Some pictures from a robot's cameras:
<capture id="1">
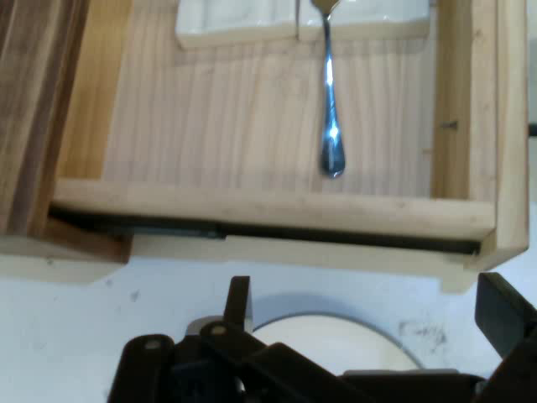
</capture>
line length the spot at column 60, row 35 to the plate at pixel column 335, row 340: 12 inches
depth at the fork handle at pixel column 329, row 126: 16 inches
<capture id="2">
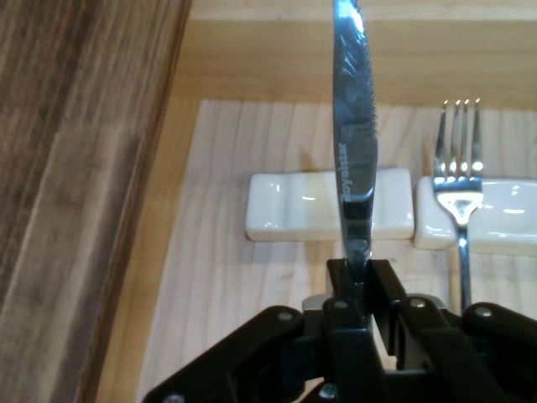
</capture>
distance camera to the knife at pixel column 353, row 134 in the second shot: 6 inches
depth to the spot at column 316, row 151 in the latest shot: 14 inches
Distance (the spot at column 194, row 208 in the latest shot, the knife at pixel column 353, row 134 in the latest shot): 8 inches
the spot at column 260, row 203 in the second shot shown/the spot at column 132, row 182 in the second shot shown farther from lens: the spot at column 260, row 203 in the second shot shown
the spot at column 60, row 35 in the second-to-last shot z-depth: 14 inches
